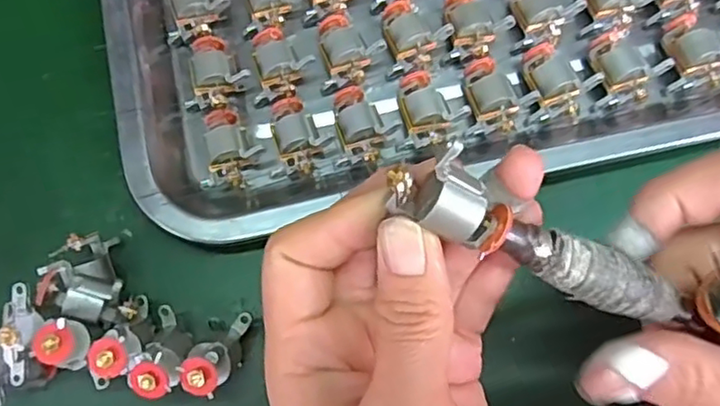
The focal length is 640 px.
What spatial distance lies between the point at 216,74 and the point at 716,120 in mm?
207

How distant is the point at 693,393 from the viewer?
16.4cm

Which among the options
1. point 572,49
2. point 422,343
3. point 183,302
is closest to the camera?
point 422,343

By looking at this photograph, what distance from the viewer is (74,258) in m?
0.250

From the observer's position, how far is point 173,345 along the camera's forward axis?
23.2cm

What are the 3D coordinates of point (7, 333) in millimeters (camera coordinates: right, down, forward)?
(-124, 46, 224)

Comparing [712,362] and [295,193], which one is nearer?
[712,362]

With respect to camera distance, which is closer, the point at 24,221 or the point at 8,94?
the point at 24,221

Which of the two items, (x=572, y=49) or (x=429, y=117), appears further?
(x=572, y=49)

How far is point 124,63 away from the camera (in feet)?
0.899

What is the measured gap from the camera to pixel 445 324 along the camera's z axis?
6.40 inches

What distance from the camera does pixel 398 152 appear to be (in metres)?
0.280

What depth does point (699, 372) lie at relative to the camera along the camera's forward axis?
164mm

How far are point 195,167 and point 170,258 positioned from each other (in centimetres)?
4.0

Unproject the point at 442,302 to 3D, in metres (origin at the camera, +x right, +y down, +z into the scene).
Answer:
(0.021, 0.025, 0.164)

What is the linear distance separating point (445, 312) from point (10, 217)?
20.6 cm

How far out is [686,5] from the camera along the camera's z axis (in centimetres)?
27.6

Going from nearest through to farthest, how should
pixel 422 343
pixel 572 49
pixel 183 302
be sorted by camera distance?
pixel 422 343 → pixel 183 302 → pixel 572 49

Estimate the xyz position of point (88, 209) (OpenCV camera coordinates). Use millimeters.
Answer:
(-118, 3, 276)

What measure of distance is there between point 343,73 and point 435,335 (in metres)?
0.148

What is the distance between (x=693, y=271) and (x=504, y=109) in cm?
10.4

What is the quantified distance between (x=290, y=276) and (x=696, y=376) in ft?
0.357

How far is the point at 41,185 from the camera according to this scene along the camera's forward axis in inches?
11.08
